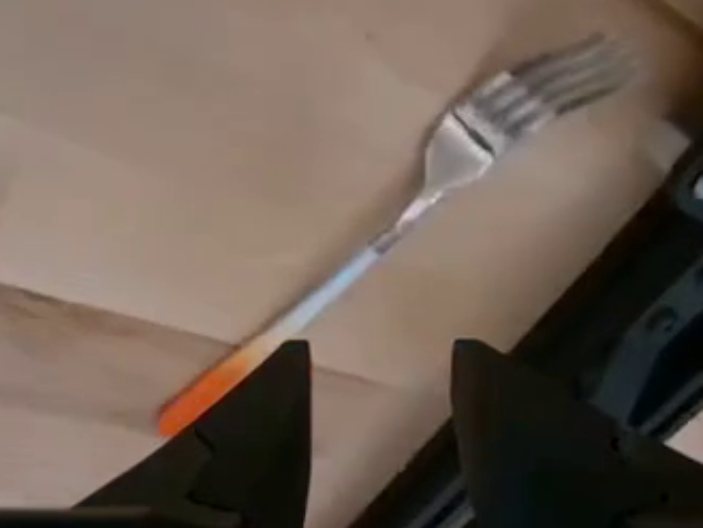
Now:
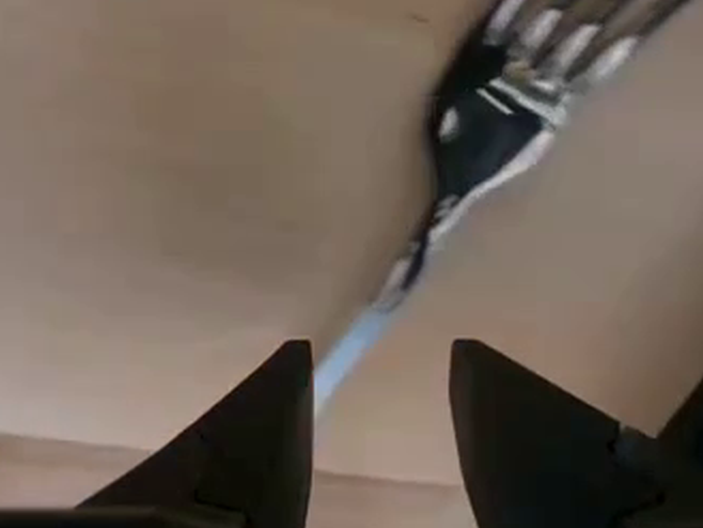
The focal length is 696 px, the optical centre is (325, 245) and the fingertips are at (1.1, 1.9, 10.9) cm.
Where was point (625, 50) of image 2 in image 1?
[545, 120]
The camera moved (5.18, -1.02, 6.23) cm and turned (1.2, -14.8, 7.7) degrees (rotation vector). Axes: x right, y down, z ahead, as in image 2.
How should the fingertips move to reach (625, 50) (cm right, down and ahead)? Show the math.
Same point in image 1: (545, 120)
Lens distortion: small
Corrected for the turn = (545, 120) rotated by (-1.2, 14.8, -7.7) degrees = (742, 76)
Shift in x = 742 - 625 = 117 px
Pixels from centre = 742 - 325 = 417 px
Depth = (focal length * move right - pixels from centre * move ahead) / shift = (696 * 5.18 - 417 * 6.23) / 117 = (3605.28 - 2597.91) / 117 = 1007.37 / 117 = 8.6 cm
Right of the camera = (x - centre x) * depth / focal length = (625 - 325) * 8.6 / 696 = 3.7 cm
Down from the camera = (y - centre y) * depth / focal length = (50 - 245) * 8.6 / 696 = -2.4 cm
Offset = (right, down, depth) - fingertips = (3.7, -2.4, 8.6) - (1.1, 1.9, 10.9) = (2.6, -4.3, -2.3) cm
Between the fingers? no
